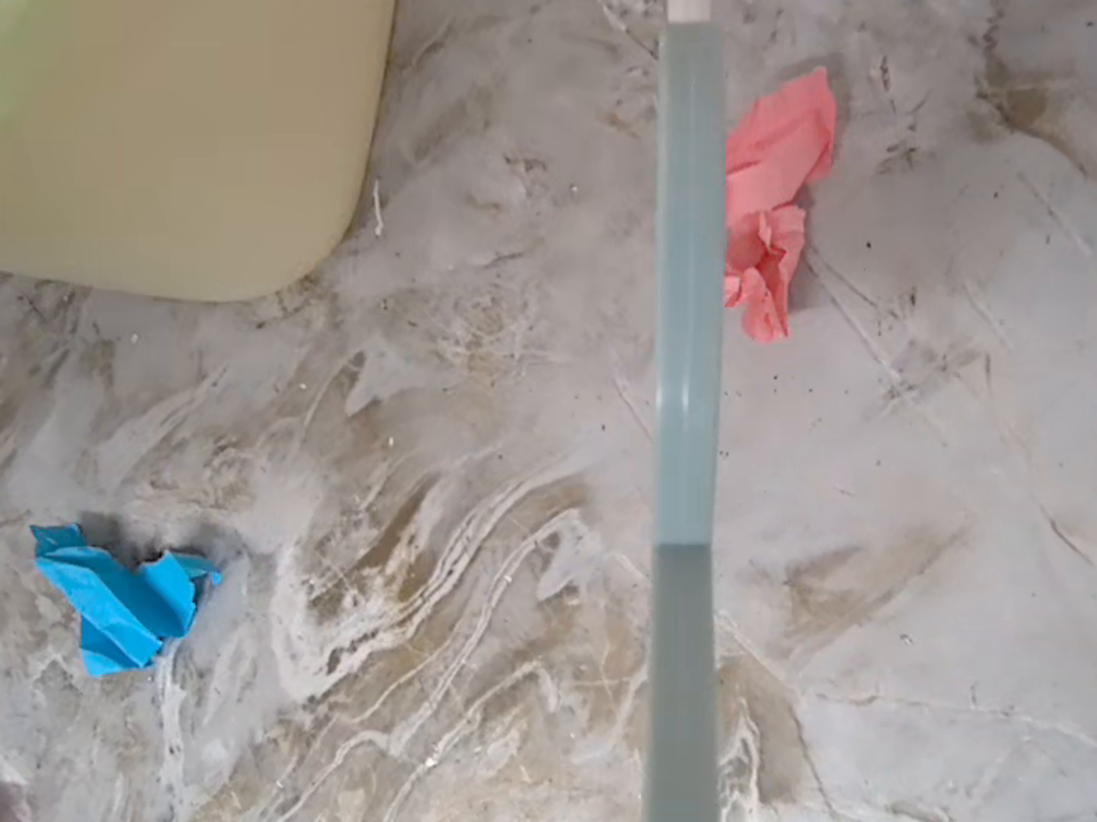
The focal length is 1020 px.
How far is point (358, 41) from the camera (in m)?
0.332
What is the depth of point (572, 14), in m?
0.338
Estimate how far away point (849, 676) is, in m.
0.308
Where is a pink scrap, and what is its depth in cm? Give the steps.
Location: (775, 152)
Endpoints: (740, 307), (797, 79)
Apparent size = sqrt((797 - 740)^2 + (307 - 79)^2) = 235 px
True size: about 6.6 cm
Depth = focal length * true size / apparent size = 1020 * 6.6 / 235 = 28.6 cm
